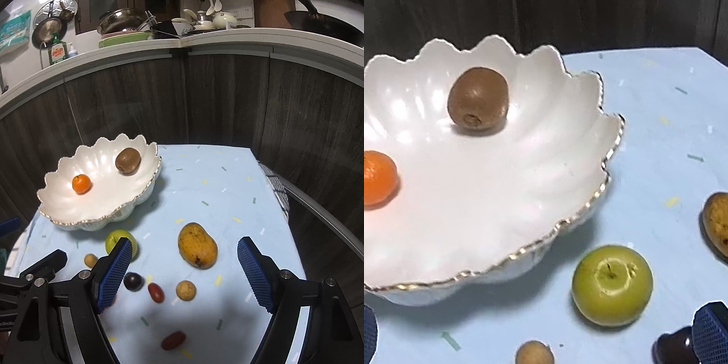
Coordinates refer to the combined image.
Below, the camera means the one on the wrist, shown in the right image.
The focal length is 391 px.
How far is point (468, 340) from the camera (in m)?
0.228
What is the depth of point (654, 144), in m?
0.343
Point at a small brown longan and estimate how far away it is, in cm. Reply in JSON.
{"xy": [534, 360], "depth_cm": 20.0}
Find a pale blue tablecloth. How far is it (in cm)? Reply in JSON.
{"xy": [698, 119], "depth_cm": 36.6}
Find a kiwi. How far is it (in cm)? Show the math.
Position in the image: (477, 100)
Endpoints: (478, 66), (478, 135)
Size in the image = 135 - 66 = 69 px
Actual size ≈ 6.3 cm
Depth = focal length · actual size / size in the image = 391 · 6.3 / 69 = 35.7 cm
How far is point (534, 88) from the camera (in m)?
0.353
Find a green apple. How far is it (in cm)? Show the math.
Position in the image: (612, 285)
Endpoints: (598, 326), (625, 246)
Size in the image = √((625 - 598)² + (326 - 246)²) = 84 px
Actual size ≈ 4.8 cm
Depth = focal length · actual size / size in the image = 391 · 4.8 / 84 = 22.3 cm
